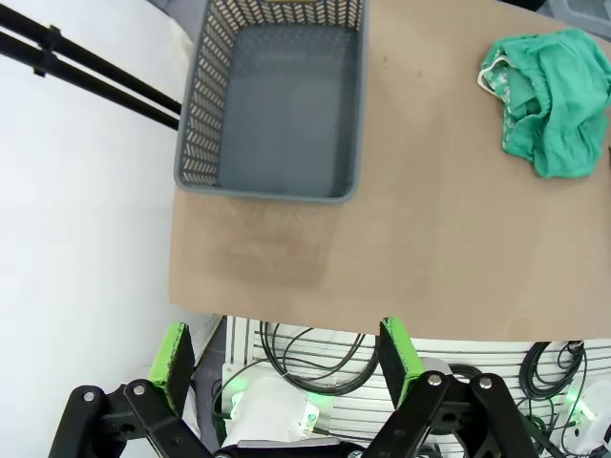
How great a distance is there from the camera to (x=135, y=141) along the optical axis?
88.7cm

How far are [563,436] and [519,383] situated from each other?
0.25m

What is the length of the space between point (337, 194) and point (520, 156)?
300mm

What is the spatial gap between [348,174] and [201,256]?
0.26 metres

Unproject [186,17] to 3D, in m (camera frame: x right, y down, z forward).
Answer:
(-0.581, -1.046, 1.394)

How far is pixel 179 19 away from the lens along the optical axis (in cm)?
139.4

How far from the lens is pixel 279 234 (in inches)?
20.46

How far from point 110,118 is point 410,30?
2.490ft

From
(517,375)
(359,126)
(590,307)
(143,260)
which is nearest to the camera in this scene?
(359,126)

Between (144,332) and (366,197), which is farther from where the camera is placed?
(144,332)

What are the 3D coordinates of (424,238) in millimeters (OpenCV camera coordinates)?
(176, 9, 494)

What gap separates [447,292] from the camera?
1.621ft

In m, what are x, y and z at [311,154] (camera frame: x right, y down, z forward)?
(0.009, -0.115, 0.504)

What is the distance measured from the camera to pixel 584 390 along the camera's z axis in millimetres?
580

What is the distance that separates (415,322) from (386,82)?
0.37 metres

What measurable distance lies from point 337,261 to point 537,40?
0.48 m

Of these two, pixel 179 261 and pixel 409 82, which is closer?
pixel 409 82

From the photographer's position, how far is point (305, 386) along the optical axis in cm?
64.8

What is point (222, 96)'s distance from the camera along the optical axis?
500 mm

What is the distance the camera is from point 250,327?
67.4cm

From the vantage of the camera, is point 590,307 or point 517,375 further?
point 517,375

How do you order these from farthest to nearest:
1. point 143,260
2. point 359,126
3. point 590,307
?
point 143,260
point 590,307
point 359,126

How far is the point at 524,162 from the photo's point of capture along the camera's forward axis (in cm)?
46.8
